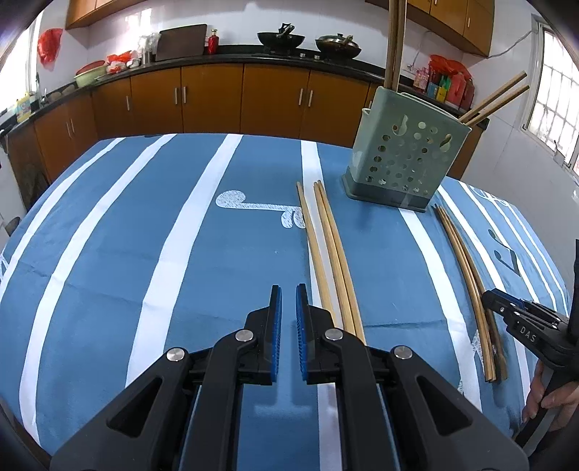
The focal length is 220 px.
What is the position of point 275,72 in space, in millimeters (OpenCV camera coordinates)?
(-75, -917, 1015)

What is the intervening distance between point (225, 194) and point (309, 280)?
0.138 m

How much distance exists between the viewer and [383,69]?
4.527 ft

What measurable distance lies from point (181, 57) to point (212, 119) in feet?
2.450

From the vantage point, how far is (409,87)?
145.9 cm

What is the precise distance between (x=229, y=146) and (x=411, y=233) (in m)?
0.294

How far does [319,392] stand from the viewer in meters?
0.118

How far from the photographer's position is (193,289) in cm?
15.8

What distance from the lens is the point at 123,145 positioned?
0.315 m

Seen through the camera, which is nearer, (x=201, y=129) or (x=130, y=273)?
(x=130, y=273)

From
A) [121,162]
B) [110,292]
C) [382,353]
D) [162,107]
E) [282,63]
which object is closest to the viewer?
[382,353]

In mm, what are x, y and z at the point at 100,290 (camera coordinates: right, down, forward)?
(-161, 47, 136)

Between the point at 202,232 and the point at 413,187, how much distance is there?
10.11 inches

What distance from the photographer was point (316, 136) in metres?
1.333

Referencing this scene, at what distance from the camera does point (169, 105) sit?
3.508 feet

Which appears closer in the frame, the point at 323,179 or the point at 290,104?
the point at 323,179

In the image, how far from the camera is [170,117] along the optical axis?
112.5cm

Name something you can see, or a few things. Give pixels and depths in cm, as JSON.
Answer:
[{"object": "pale green perforated utensil holder", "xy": [401, 156], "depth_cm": 22.5}]
